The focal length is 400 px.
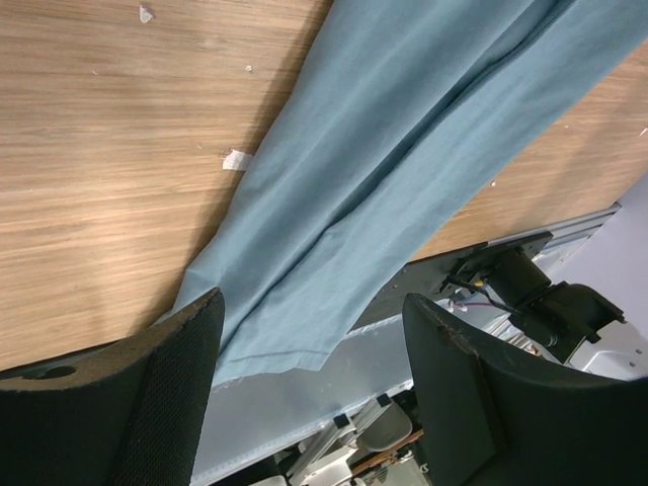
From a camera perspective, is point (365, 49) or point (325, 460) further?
point (325, 460)

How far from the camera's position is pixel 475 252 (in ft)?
1.573

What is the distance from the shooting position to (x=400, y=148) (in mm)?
252

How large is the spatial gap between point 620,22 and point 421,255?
24.3 centimetres

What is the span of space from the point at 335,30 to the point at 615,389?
6.52 inches

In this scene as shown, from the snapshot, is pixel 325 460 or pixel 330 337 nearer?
pixel 330 337

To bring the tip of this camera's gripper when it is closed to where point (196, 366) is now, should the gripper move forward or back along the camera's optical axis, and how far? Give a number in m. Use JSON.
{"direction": "back", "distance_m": 0.037}

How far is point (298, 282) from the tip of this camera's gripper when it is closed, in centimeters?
15.7

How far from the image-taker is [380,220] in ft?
1.012

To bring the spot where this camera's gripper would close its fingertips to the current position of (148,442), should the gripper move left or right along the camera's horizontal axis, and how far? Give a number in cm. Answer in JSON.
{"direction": "left", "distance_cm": 3.3}

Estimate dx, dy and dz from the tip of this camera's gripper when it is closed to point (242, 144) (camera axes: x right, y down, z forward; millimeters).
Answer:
(-38, -69, 50)

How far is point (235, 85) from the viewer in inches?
6.86

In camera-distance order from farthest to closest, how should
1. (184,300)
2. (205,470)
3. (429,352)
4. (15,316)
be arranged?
1. (205,470)
2. (184,300)
3. (15,316)
4. (429,352)

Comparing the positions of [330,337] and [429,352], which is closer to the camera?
[429,352]

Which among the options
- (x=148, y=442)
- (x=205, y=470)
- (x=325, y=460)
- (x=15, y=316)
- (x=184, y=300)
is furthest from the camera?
(x=325, y=460)

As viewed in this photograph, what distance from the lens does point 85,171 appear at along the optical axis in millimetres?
170

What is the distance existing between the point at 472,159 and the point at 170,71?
230mm

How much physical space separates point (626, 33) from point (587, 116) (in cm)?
13.2

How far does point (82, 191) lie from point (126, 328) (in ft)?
0.404

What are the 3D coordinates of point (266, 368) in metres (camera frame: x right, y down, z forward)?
(-0.057, 0.120, 0.388)

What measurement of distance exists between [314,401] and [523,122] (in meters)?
0.509

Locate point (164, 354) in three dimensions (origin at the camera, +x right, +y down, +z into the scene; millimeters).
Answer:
(-36, 25, 89)

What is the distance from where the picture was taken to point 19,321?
215mm

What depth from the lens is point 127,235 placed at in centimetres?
20.7

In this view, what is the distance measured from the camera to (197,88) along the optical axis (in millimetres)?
167

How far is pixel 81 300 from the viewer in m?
0.226

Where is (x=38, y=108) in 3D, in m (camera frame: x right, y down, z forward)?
(-0.105, -0.050, 0.144)
